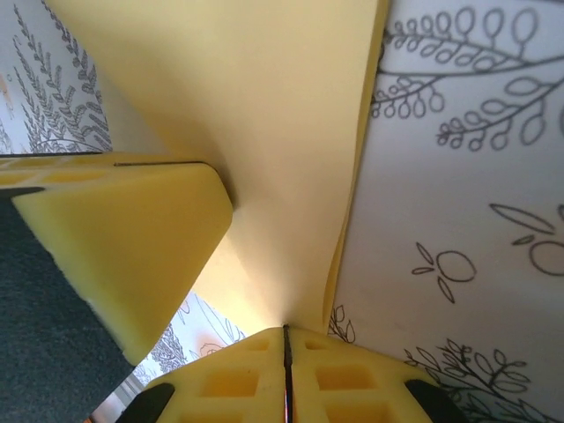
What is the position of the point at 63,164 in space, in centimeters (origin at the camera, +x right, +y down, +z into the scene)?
(-5.2, -1.1, 7.9)

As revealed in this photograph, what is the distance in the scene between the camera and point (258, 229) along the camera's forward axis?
0.270ft

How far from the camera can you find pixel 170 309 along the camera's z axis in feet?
0.22

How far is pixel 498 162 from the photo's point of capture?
0.04 metres

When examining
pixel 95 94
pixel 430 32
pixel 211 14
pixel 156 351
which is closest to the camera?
pixel 430 32

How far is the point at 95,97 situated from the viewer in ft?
0.38

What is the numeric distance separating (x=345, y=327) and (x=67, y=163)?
0.07 meters

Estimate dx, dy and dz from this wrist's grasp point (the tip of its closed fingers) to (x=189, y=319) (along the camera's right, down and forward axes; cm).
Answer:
(-3.9, 0.8, 4.3)

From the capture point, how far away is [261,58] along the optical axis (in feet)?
0.20

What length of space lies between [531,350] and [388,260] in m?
0.03

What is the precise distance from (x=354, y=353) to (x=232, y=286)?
4.3cm

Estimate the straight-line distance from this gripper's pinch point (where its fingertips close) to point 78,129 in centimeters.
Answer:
11.6

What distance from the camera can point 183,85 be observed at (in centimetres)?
7.8

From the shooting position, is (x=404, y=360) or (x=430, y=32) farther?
(x=404, y=360)

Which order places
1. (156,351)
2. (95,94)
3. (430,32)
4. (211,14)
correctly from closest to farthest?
(430,32), (211,14), (95,94), (156,351)

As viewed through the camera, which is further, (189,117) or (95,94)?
(95,94)

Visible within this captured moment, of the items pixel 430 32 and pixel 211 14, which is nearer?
pixel 430 32

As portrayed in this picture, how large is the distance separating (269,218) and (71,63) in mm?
95

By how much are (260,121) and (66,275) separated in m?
0.04

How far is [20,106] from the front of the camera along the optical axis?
0.18 m

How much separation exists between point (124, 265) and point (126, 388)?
0.30 metres

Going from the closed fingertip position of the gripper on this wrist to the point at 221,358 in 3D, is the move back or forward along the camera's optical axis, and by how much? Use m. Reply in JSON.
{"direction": "back", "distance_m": 0.021}

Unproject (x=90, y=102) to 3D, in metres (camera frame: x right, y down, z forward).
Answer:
(-0.068, -0.038, 0.119)

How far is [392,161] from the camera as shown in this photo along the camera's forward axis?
0.178ft

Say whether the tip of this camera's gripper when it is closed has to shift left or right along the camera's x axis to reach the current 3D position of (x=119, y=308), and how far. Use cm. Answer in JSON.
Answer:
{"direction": "left", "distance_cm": 3.0}

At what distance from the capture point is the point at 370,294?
0.225 ft

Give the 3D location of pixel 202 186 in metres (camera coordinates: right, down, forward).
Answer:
(-0.018, -0.005, 0.075)
